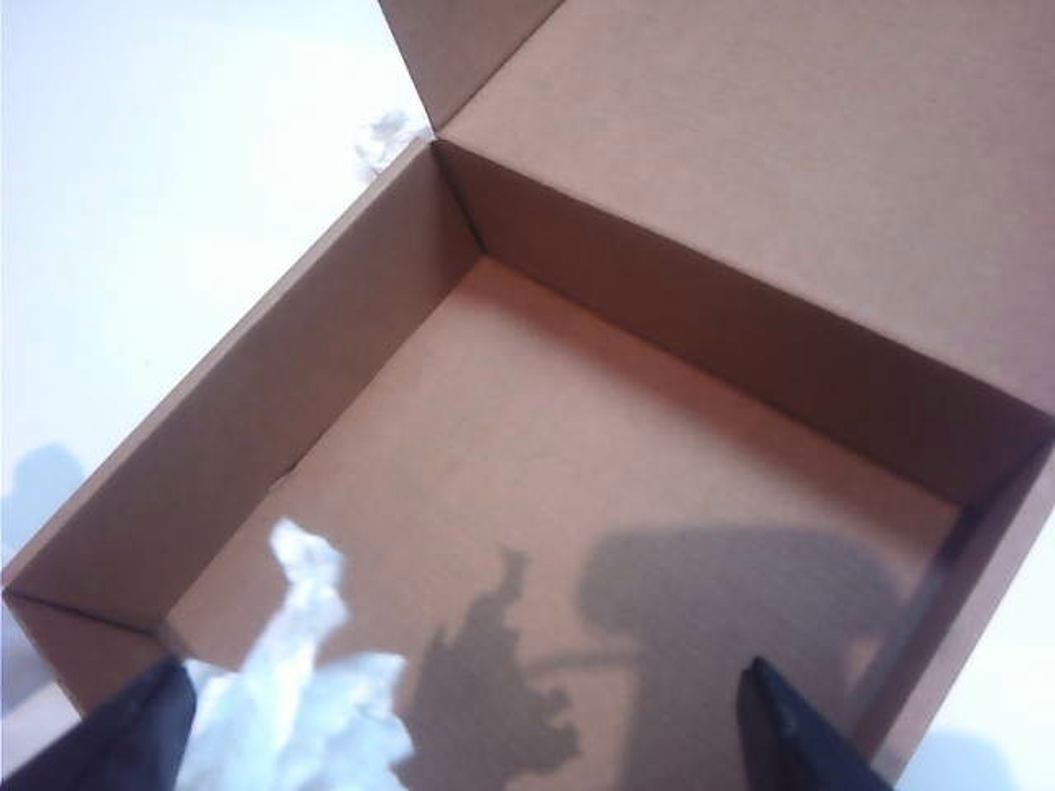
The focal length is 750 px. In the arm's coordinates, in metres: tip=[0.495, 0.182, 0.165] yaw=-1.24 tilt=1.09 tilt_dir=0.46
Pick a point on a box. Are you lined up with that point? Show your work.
Box: at (656, 386)
Going straight down, the gripper lands at: (612, 765)
Offset right in the picture ≈ 0.018 m
Offset up in the picture ≈ 0.113 m
Picture right, in the arm's axes = (cos(yaw), sin(yaw)) = (cos(-1.24), sin(-1.24)) = (0.325, -0.946)
Picture up, in the arm's axes = (-sin(yaw), cos(yaw)) = (0.946, 0.325)
Move = offset right × picture right + offset up × picture up = 0.018 × (0.325, -0.946) + 0.113 × (0.946, 0.325) = (0.113, 0.020) m
Target = tip + move = (0.495, 0.182) + (0.113, 0.020) = (0.608, 0.202) m
Length of the move = √(0.113² + 0.020²) = 0.115 m
Lined up (within 0.02 m)? 0.115 ≥ 0.02, so no
